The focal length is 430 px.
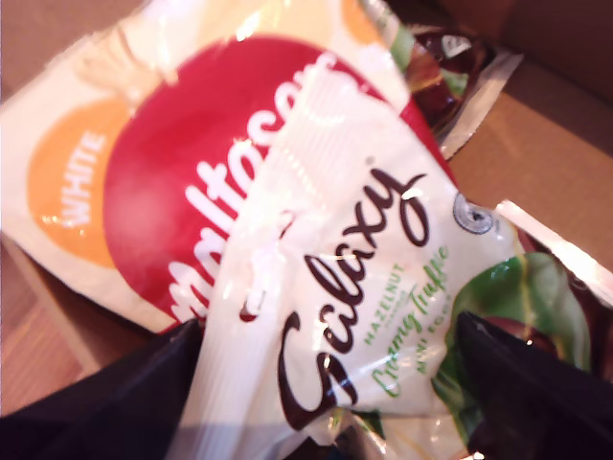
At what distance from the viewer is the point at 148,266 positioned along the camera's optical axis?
12.9 cm

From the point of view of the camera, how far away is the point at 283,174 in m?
0.126

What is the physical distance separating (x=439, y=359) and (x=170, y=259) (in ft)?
0.269

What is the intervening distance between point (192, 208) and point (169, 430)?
60 millimetres

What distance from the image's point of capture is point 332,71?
130 millimetres

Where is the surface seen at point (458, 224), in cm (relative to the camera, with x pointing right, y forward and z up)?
(4.1, 12.1, 0.3)

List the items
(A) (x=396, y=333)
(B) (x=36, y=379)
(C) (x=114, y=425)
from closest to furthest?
(C) (x=114, y=425) < (A) (x=396, y=333) < (B) (x=36, y=379)

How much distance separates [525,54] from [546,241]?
8.7 centimetres

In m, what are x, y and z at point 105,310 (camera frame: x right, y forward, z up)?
(-0.072, 0.150, -0.026)

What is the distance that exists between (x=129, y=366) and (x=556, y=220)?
16.2 cm

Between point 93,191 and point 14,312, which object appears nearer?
point 93,191

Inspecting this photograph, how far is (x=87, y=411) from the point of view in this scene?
0.268 feet

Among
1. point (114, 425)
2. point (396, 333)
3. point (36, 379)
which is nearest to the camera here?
point (114, 425)

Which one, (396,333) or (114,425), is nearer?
(114,425)

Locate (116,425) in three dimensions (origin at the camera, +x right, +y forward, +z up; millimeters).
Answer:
(-40, 90, -39)

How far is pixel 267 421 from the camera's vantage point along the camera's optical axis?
0.113 metres

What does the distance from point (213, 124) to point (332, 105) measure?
1.41 inches

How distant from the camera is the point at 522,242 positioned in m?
0.126

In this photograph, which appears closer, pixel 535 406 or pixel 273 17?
pixel 535 406

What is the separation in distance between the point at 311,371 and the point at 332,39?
0.096 meters

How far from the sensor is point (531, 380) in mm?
94

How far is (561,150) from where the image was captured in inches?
7.13

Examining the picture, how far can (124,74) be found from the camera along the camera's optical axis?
0.423ft
